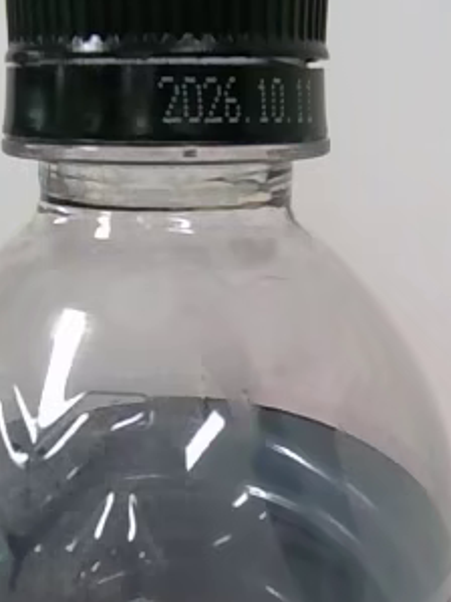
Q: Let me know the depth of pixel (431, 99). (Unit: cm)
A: I'd estimate 32.4 cm.
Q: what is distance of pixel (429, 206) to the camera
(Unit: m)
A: That's 0.334 m.
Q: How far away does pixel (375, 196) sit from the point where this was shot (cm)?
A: Around 34.4 cm.
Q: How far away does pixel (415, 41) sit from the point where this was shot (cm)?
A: Estimated at 32.2 cm.
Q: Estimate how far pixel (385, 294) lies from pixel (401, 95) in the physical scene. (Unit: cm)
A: That's roughly 8.1 cm.
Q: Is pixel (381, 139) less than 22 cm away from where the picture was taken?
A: no
